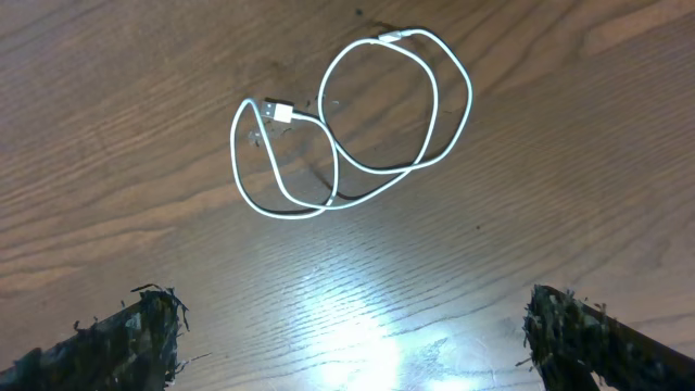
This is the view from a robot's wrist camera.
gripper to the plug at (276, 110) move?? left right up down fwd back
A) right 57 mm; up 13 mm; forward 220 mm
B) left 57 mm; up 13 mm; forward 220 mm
B)

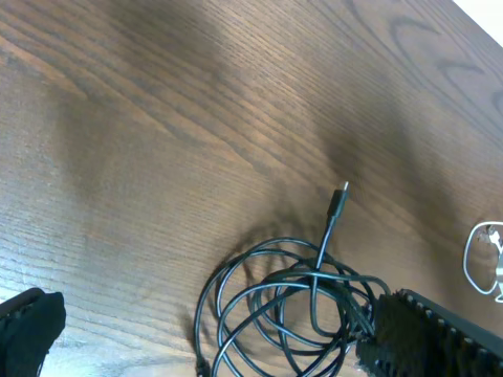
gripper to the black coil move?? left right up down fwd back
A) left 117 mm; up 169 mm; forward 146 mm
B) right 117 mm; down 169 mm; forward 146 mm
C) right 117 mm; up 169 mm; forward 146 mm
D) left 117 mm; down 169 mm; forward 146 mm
B)

